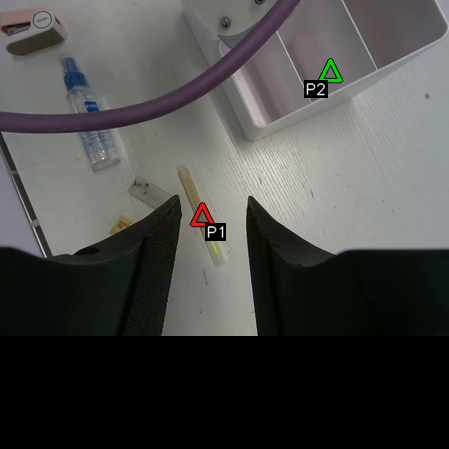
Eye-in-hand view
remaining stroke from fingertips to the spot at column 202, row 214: 7.4 cm
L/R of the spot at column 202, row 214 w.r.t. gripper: left
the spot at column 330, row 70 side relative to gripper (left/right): right
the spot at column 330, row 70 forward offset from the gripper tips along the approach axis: 16.9 cm
